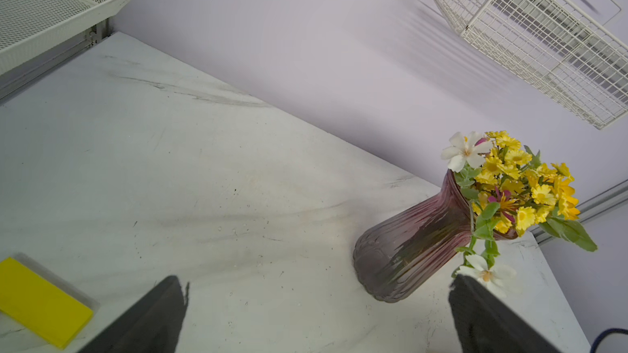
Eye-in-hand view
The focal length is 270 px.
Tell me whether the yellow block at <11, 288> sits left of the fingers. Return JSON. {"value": true}
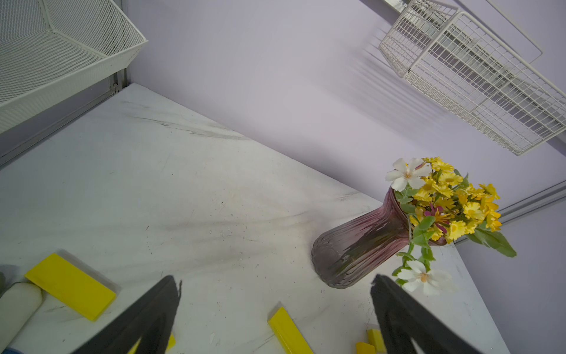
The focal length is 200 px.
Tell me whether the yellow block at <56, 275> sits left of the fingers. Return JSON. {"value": true}
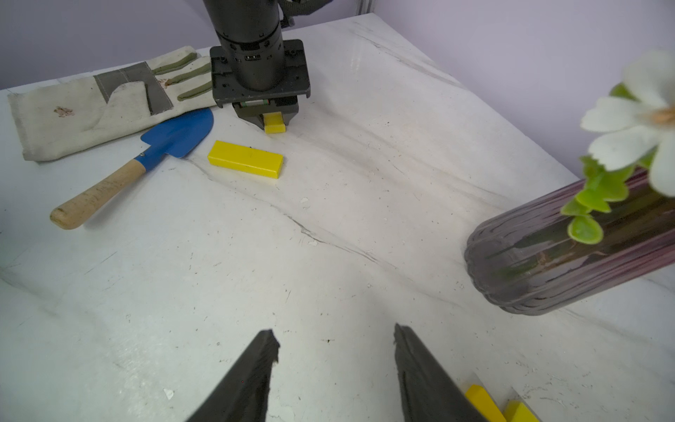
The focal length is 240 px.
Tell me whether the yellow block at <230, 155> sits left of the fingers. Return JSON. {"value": true}
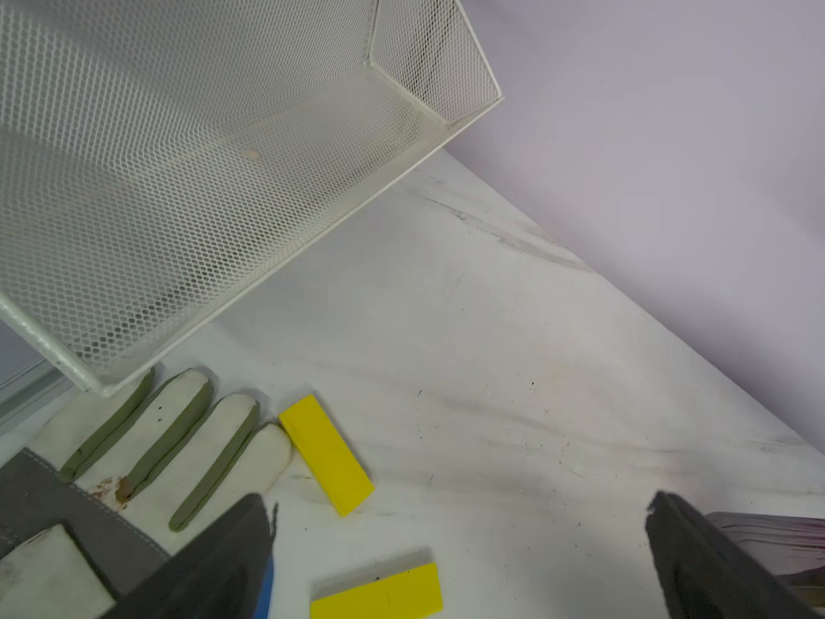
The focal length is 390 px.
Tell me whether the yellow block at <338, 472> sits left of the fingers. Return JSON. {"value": true}
